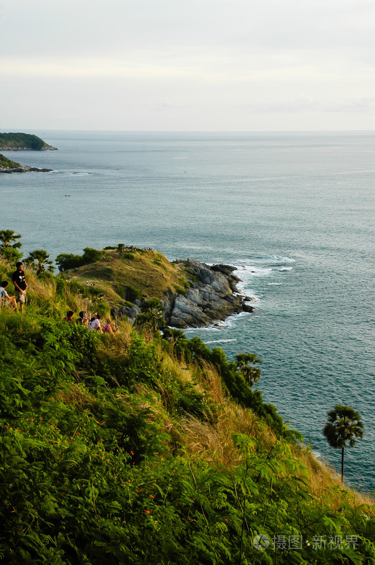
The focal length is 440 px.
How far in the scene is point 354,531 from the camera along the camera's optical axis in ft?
18.8

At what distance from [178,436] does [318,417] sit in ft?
105

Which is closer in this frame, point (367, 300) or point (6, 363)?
point (6, 363)

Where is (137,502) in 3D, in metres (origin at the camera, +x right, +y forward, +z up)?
(-0.63, 5.51, -2.76)

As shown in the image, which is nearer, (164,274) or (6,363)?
(6,363)

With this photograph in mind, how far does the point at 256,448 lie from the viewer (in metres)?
9.12

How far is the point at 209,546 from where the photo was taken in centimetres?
475

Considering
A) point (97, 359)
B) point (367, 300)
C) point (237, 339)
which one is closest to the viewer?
point (97, 359)

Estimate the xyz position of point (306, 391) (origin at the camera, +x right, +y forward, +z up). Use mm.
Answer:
(11061, 40781, -10111)

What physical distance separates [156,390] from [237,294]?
5528cm

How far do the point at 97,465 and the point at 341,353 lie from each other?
45548mm

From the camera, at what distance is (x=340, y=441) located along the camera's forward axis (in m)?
28.6

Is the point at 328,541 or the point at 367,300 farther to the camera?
the point at 367,300

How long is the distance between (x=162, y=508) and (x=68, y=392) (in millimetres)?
3851

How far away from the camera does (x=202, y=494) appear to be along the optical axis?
5.59 m

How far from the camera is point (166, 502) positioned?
5.44 m

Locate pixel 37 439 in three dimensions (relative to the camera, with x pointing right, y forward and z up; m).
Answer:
(-2.07, 6.03, -2.16)

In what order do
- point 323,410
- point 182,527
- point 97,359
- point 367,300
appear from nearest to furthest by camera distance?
1. point 182,527
2. point 97,359
3. point 323,410
4. point 367,300

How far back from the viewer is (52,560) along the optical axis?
4496mm

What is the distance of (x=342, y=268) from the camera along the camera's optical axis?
73.5 metres

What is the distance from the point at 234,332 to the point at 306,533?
4866 cm

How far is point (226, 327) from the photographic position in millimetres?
55719

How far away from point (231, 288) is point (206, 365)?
5237 cm
